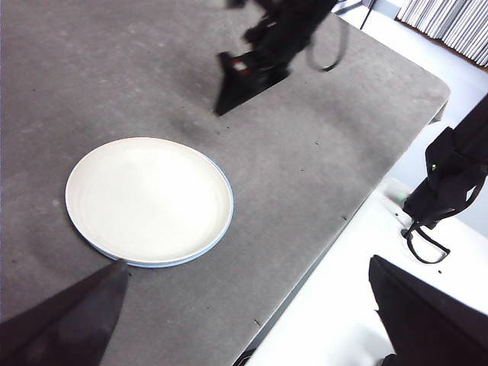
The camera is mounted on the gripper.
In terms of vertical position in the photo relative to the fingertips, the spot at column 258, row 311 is further down.
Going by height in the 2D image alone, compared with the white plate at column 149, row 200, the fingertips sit lower.
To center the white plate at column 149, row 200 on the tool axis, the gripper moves 138 millimetres to the left and 115 millimetres down.
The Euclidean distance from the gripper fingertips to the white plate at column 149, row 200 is 373 millimetres.
